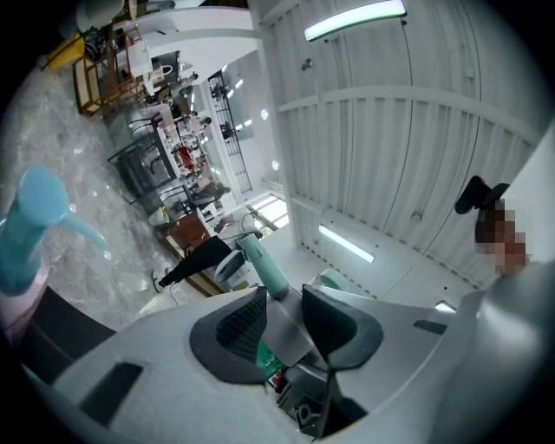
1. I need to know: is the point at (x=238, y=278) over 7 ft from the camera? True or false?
true
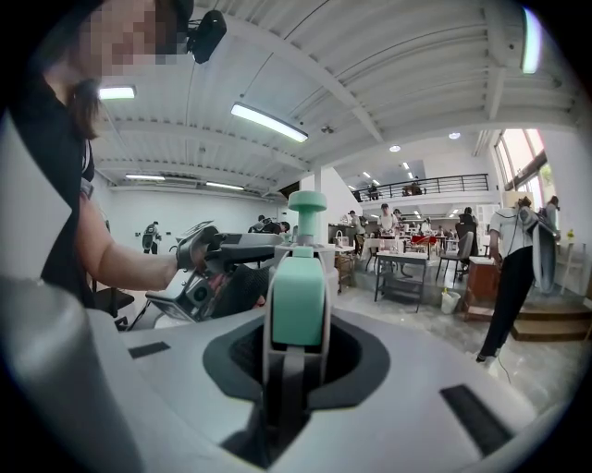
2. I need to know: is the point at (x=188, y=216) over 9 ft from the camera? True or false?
true
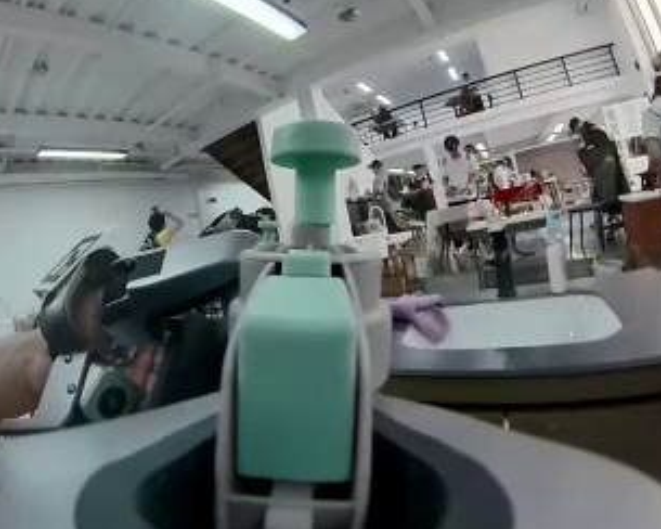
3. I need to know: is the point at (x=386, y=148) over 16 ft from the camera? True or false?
true
